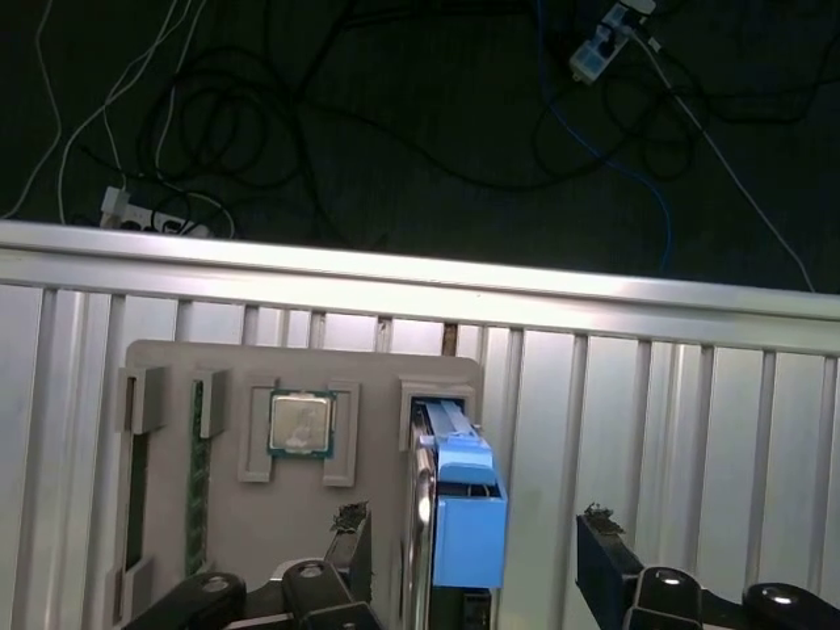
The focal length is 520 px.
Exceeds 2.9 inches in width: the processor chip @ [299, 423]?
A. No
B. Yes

A

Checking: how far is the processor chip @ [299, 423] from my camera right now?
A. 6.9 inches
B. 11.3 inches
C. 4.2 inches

B

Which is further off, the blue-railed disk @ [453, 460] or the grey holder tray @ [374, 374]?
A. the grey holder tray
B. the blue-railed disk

A

